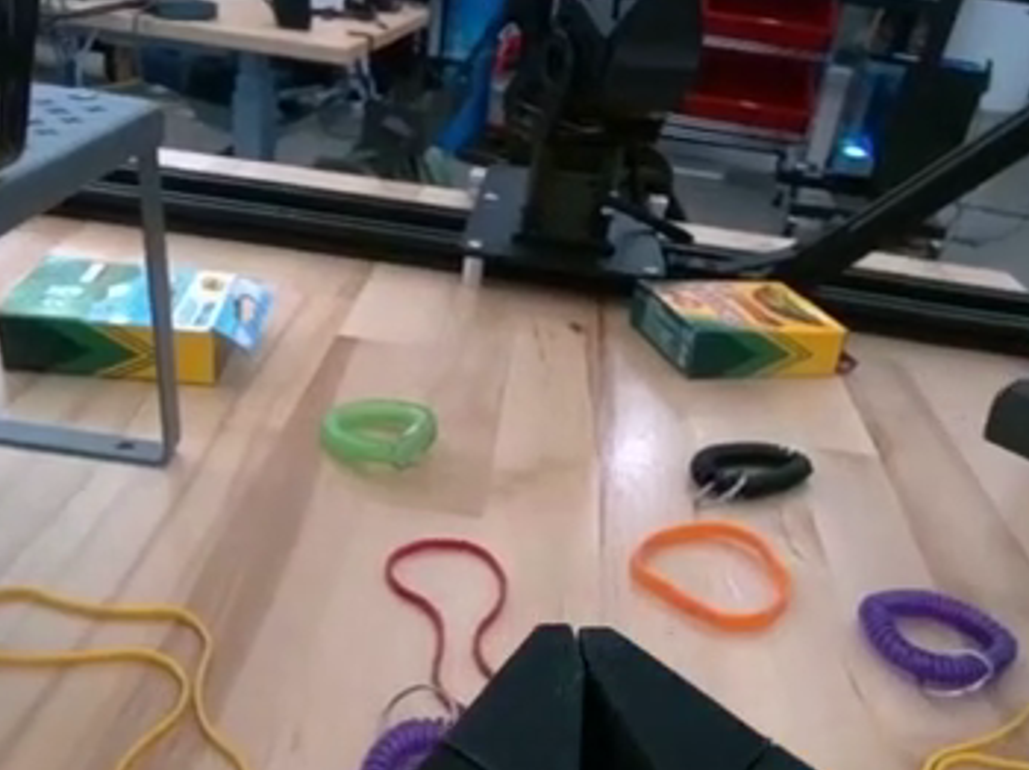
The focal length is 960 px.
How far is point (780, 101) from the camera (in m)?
3.64
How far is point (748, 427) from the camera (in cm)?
46.8
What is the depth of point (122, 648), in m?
0.29
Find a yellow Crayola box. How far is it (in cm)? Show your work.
Position in the image: (730, 327)
Opposite edges: (642, 332), (839, 325)
Span in pixels = sqrt((839 - 642)^2 + (332 - 325)^2) = 197 px
Real span ≈ 10.8 cm
Distance from the camera = focal length * real span / span in pixels = 960 * 10.8 / 197 = 52.6 cm
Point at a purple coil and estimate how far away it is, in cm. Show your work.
Position in the image: (951, 674)
Opposite edges: (880, 594), (992, 680)
Span in pixels = sqrt((992 - 880)^2 + (680 - 594)^2) = 141 px
Real span ≈ 4.8 cm
Distance from the camera = focal length * real span / span in pixels = 960 * 4.8 / 141 = 32.7 cm
